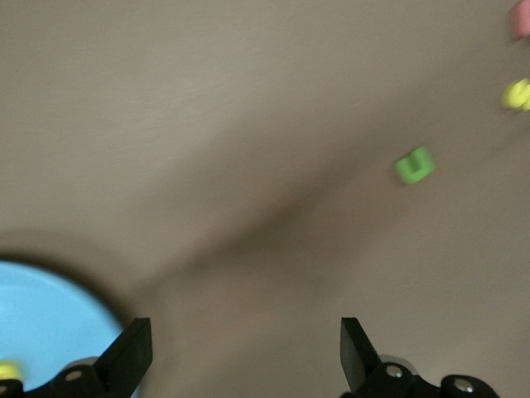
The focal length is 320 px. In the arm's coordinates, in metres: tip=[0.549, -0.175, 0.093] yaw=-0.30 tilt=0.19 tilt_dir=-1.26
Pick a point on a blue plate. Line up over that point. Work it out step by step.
Blue plate: pixel (42, 323)
Where the gripper would land: (241, 249)
Offset right in the image ≈ -0.155 m
Offset up in the image ≈ -0.047 m
Image right, in the arm's axes = (cos(yaw), sin(yaw)) = (cos(-0.30), sin(-0.30)) = (0.955, -0.296)
Image up, in the arm's axes = (-sin(yaw), cos(yaw)) = (0.296, 0.955)
Move = offset right × image right + offset up × image up = -0.155 × (0.955, -0.296) + (-0.047) × (0.296, 0.955) = (-0.162, 0.001) m
Goal = tip + move = (0.549, -0.175) + (-0.162, 0.001) = (0.387, -0.174) m
Distance to move = √((-0.162)² + 0.001²) = 0.162 m
Already lined up (within 0.02 m)? 0.162 ≥ 0.02, so no
